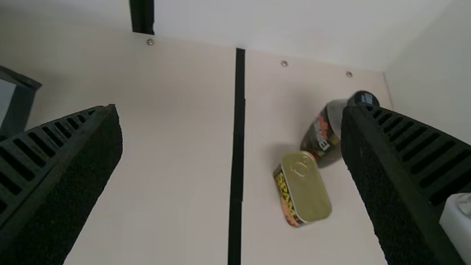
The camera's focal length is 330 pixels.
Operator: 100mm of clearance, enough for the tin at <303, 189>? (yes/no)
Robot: yes
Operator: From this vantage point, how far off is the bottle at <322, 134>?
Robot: 46.0cm
